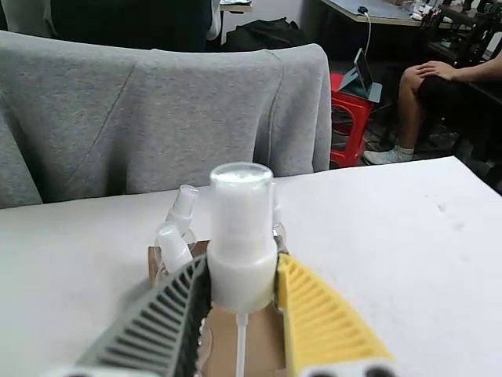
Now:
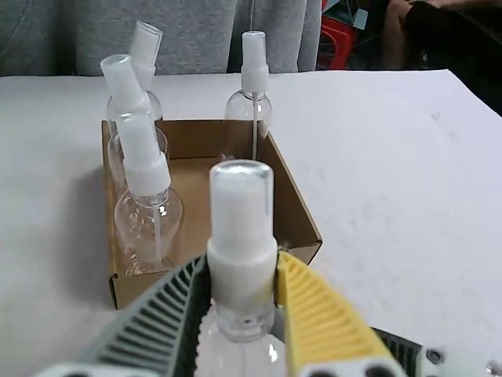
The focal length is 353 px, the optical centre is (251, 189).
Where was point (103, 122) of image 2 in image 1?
[150, 247]
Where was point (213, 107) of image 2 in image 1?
hidden
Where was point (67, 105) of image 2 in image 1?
[120, 222]
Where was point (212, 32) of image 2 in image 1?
[237, 151]
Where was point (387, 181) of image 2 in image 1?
[398, 278]
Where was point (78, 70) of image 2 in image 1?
[128, 190]
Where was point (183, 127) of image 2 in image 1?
hidden
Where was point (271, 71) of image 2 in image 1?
[289, 174]
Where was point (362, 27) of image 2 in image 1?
[377, 100]
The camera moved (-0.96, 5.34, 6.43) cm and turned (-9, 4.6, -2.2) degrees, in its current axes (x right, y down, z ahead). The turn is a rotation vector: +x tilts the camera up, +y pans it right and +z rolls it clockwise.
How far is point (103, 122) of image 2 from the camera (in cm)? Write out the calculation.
In image 1: (150, 247)
Lens distortion: small
With the camera's turn undone = (150, 247) rotated by (9, -4.6, 2.2) degrees = (119, 187)
Disparity in y = 187 - 122 = 65 px
Pixels from centre = 187 - 189 = -2 px
Depth = (focal length · move down - pixels from centre · move ahead) / disparity = (353 · 5.34 - (-2) · 6.43) / 65 = (1885.02 - (-12.86)) / 65 = 1897.88 / 65 = 29.2 cm
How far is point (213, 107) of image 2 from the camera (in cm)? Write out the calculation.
In image 1: hidden, so can't triangulate
Estimated depth ≈ 42.3 cm
